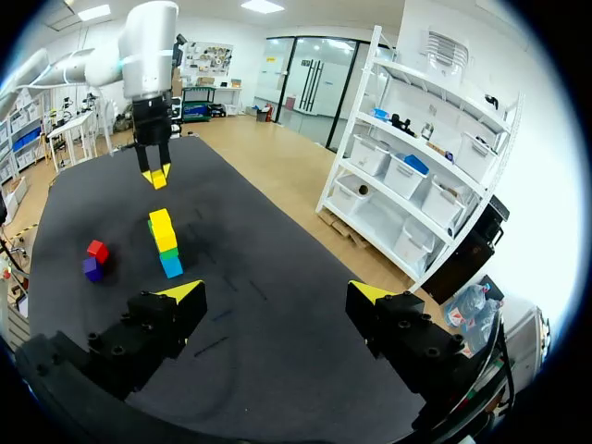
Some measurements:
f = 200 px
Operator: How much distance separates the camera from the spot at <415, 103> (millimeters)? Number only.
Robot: 1177
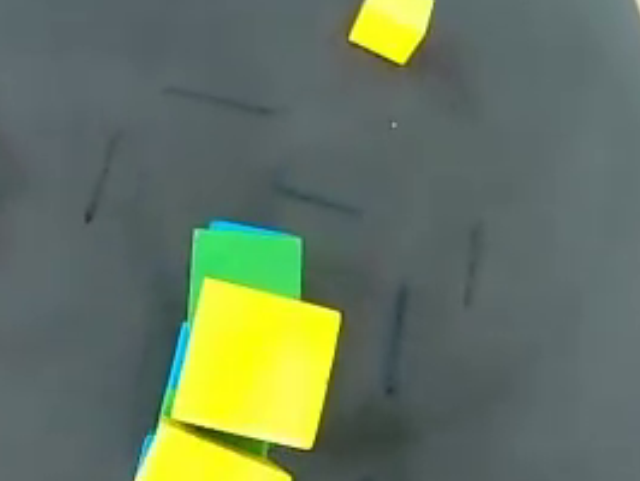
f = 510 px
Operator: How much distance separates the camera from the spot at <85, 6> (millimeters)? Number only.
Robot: 217
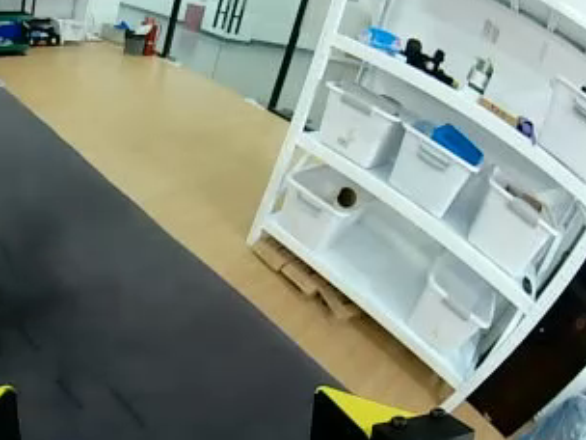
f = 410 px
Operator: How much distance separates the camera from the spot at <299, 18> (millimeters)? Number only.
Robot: 3150
